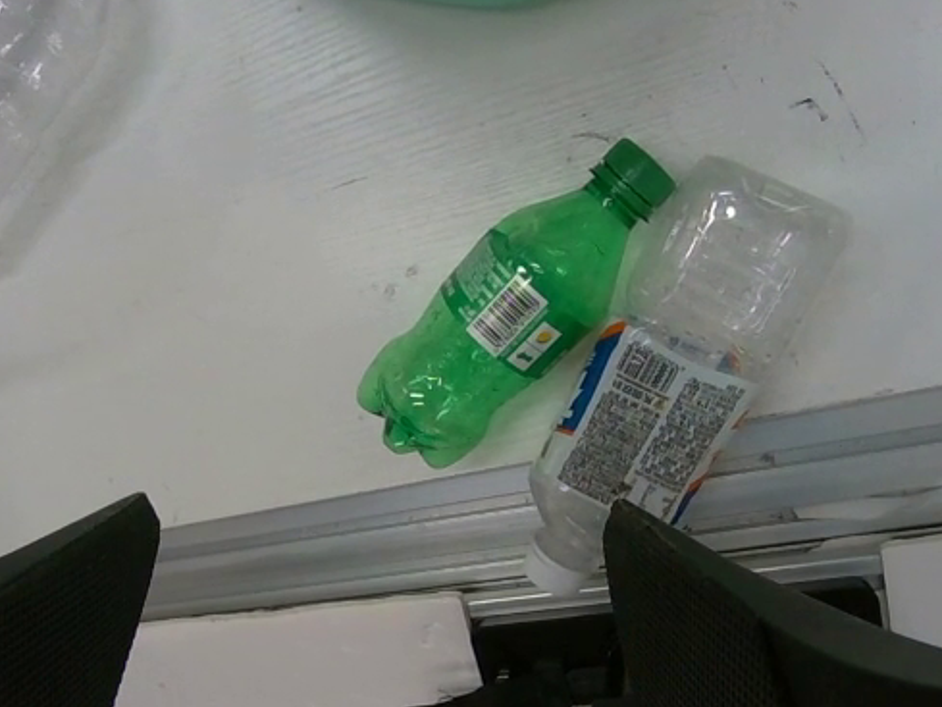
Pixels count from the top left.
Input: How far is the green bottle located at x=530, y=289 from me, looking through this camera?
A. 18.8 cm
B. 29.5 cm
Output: B
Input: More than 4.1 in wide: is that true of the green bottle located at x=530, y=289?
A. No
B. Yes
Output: A
